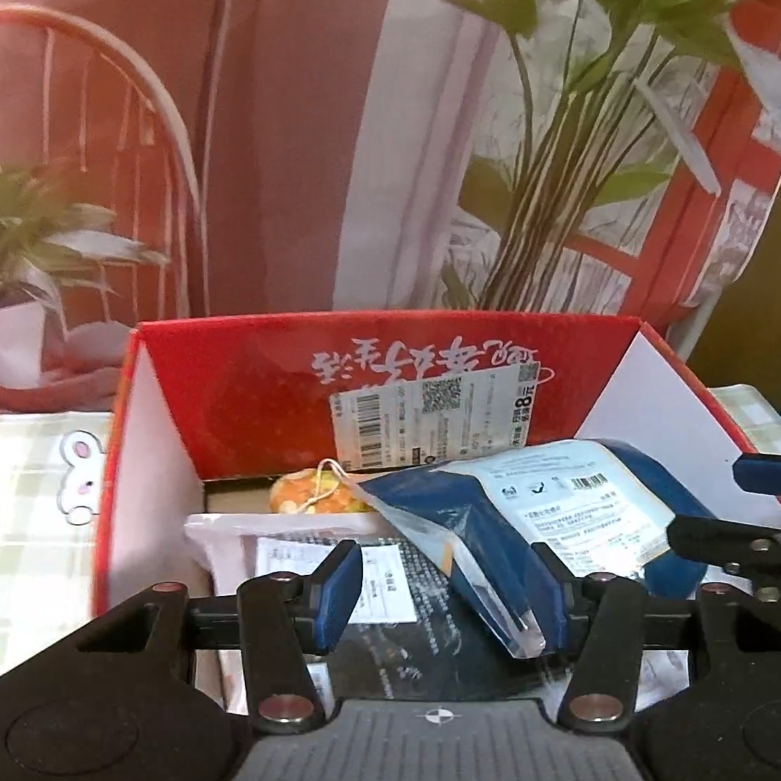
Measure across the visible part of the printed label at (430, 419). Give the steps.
Actual size ≈ 12.9 cm
Edge pixels: (334, 433), (532, 405)
Apparent size = √((532 - 334)² + (433 - 405)²) = 200 px
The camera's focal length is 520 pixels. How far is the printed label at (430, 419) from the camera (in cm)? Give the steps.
Depth = focal length × actual size / apparent size = 520 × 12.9 / 200 = 33.5 cm
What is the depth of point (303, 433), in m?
0.297
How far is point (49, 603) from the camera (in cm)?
22.6
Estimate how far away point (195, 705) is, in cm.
5.5
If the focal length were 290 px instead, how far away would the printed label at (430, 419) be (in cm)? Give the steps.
Depth = focal length × actual size / apparent size = 290 × 12.9 / 200 = 18.7 cm
